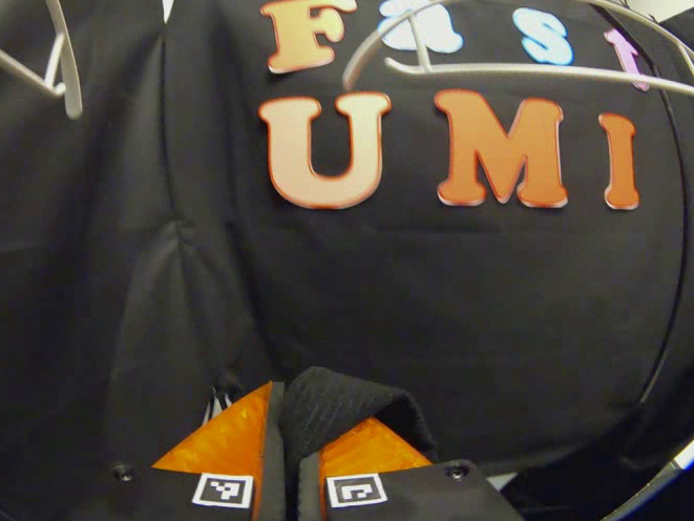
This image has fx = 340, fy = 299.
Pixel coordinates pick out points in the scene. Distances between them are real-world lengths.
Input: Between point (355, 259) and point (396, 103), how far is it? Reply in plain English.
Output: Around 41.5 cm, point to point.
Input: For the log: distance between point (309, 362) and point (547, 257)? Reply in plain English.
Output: Straight line: 63.8 cm.
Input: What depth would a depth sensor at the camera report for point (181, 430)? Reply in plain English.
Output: Estimated at 69.2 cm.
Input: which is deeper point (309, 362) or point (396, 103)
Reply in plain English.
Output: Point (309, 362) is more distant.
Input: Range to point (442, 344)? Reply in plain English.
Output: That's 74.7 cm.
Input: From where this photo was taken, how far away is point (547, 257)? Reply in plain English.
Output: Roughly 68.8 cm.
